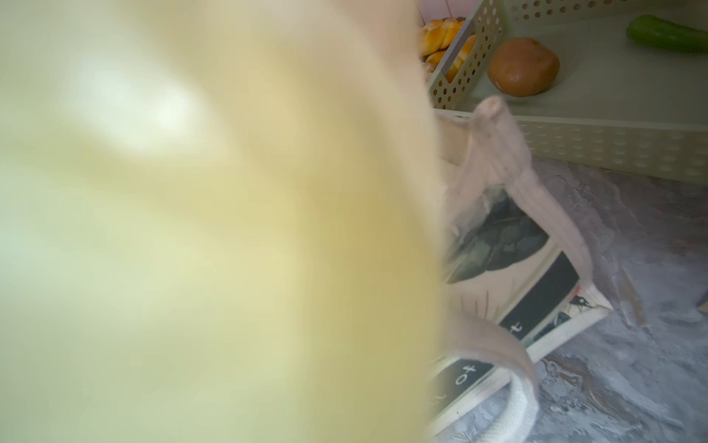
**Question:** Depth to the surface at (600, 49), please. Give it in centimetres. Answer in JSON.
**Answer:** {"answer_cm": 30.3}

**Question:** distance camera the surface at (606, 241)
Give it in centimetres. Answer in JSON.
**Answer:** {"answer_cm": 24.1}

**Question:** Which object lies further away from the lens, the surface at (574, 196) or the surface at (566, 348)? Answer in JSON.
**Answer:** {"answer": "surface at (574, 196)"}

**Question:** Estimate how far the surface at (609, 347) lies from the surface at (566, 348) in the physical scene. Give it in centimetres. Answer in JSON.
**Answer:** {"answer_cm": 2.9}

